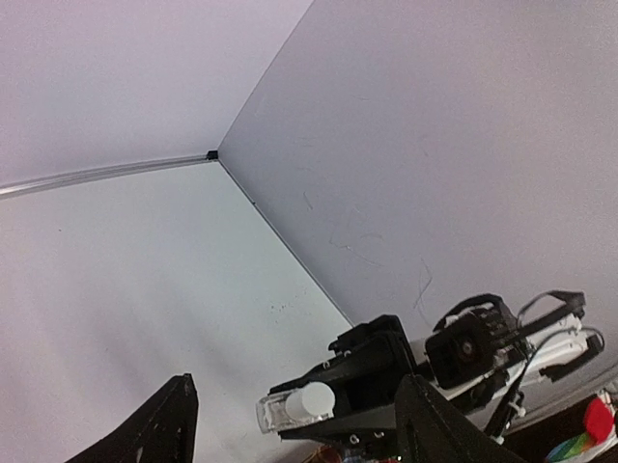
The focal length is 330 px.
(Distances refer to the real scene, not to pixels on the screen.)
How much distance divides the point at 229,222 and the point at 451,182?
0.486 meters

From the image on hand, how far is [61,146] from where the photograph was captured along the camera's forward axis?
0.499 meters

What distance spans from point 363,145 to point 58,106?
60.2cm

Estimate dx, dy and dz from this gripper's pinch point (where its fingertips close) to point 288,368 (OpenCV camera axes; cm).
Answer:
(-2.4, 21.4, 47.5)

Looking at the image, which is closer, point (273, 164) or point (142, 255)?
point (142, 255)

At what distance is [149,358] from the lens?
0.436m

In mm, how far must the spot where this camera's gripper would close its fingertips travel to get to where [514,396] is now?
274

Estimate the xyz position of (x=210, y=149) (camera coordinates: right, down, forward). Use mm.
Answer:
(-249, -212, 873)

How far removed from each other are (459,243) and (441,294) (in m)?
0.119

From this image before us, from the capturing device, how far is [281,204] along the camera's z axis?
81.5 centimetres

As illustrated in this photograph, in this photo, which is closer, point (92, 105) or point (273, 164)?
point (92, 105)

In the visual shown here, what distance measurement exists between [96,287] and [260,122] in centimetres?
55.5

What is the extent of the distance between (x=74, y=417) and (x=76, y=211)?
14.25 inches

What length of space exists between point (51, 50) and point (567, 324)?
84.3 cm

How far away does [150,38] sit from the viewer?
471 millimetres

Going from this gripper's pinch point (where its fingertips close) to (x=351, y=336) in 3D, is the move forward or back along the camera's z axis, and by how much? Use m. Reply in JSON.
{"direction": "forward", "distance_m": 0.146}

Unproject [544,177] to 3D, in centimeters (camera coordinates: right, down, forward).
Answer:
(44.5, -8.7, 48.5)

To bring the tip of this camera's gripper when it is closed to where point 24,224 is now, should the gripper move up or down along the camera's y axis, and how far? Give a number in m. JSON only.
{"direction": "up", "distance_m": 0.054}

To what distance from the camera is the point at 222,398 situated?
46.0 cm

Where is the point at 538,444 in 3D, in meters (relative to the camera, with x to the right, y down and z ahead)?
(1.023, 0.944, 0.937)

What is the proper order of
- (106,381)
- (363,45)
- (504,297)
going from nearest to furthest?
(106,381)
(504,297)
(363,45)

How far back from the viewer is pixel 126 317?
45.5 cm

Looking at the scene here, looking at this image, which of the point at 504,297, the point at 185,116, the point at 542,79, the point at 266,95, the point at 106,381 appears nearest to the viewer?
the point at 106,381

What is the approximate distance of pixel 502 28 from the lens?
0.455 metres

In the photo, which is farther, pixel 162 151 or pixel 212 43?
pixel 162 151

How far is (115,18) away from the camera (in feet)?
1.286

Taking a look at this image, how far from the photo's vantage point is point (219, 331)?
0.542 m
